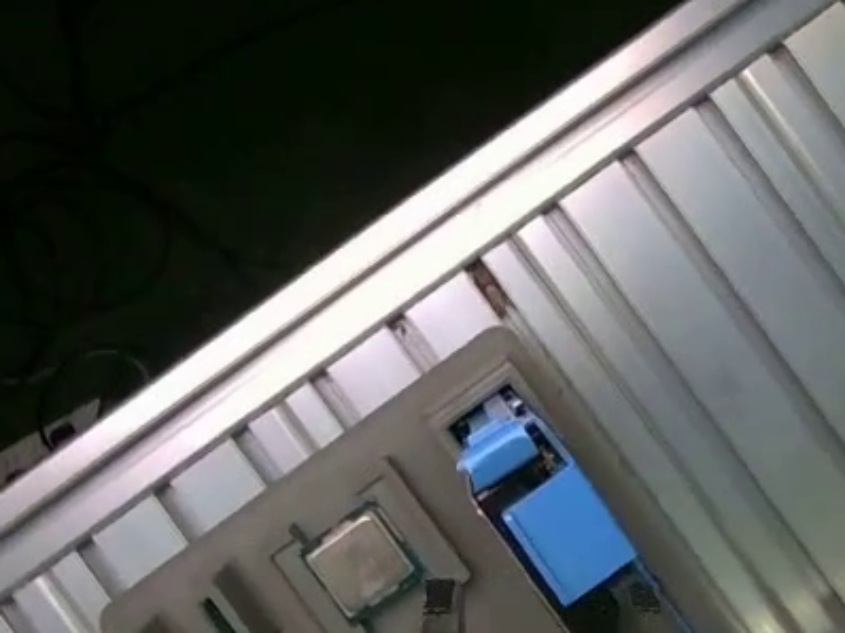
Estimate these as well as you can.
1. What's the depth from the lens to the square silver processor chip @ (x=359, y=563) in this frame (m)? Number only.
0.328
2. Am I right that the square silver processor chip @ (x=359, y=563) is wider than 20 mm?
yes
